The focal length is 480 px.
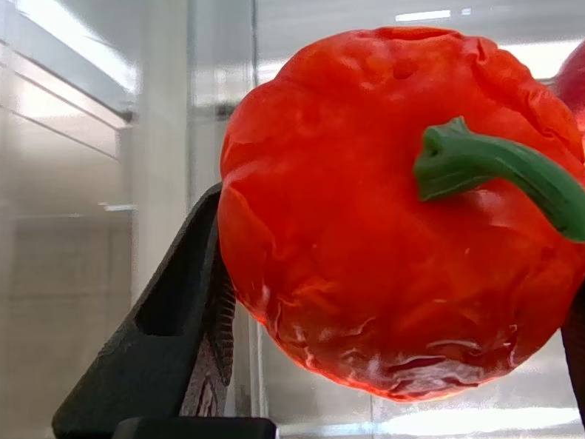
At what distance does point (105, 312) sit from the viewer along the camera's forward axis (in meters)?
1.218

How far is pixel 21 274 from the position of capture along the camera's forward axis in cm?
125.3

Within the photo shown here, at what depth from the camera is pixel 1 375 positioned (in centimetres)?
125.3

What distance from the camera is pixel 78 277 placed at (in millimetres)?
1239

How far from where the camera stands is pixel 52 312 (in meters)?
1.240

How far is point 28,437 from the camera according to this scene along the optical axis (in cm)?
123.4

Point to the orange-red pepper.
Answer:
[396, 221]

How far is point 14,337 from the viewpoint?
1.255 metres

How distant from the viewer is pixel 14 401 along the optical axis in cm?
124.0
